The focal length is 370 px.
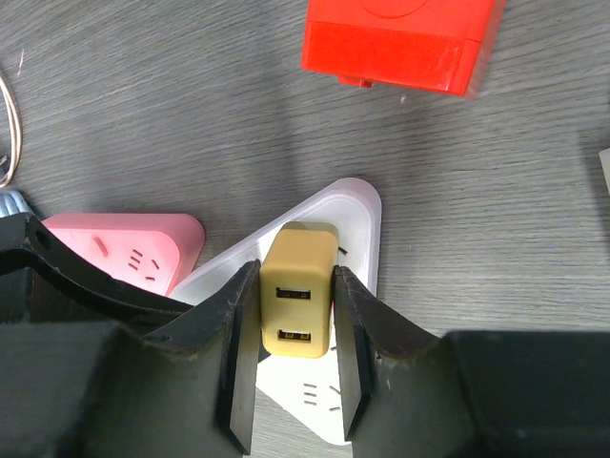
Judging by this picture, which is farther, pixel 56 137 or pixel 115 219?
pixel 56 137

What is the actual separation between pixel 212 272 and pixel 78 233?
0.428ft

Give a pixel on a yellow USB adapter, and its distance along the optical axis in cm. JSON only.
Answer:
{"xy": [296, 301], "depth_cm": 13.1}

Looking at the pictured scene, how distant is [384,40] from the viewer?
117 mm

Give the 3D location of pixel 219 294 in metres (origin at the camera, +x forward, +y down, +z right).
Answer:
(0.107, 0.019, -0.025)

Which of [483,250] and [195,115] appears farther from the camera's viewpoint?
[195,115]

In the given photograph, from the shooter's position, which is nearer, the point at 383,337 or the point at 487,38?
the point at 383,337

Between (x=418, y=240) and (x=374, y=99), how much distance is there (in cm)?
7.4

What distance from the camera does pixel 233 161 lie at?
0.23 metres

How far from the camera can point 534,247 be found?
167 millimetres

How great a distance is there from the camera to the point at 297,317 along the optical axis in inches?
5.26

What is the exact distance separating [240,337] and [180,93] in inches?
7.54

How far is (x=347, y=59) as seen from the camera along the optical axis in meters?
0.12

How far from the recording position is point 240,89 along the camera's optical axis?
0.21 meters

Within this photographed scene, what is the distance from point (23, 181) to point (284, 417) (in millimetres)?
314

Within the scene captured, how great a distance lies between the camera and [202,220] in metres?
0.25

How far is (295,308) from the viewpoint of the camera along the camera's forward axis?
0.13 metres

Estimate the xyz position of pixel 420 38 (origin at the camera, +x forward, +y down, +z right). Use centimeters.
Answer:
(11.3, -5.8, 3.5)
